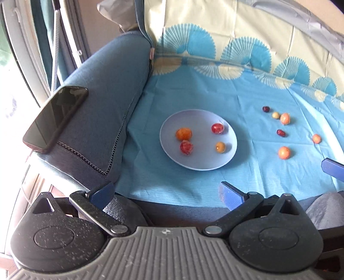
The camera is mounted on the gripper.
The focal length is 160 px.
Operator: What depth does the camera see the blue sofa armrest at pixel (107, 90) at, in inches? Roughly is fine. Format: JSON
Robot: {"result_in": 14}
Operator: Tell me the distance from the viewpoint to the pale blue plate at pixel (193, 159). (Unit: inches) Roughly is fine. Format: JSON
Robot: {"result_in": 15}
Operator: need distance the patterned backrest cover at pixel (236, 43) to the pale blue plate at pixel (193, 159)
(Unit: inches) Roughly is fine. Format: JSON
Robot: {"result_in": 23}
Operator: I'd like the distance from the camera to the black phone at pixel (56, 116). (Unit: inches) Roughly is fine. Format: JSON
Robot: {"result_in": 9}
Operator: How far off is the patterned backrest cover at pixel (236, 43) from whoever took this picture, in inches? Roughly is fine. Format: JSON
Robot: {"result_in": 22}
Operator: Is it the surface at (98, 13) or the surface at (72, 184) that's farther from the camera? Format: JSON
Robot: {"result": "surface at (98, 13)"}
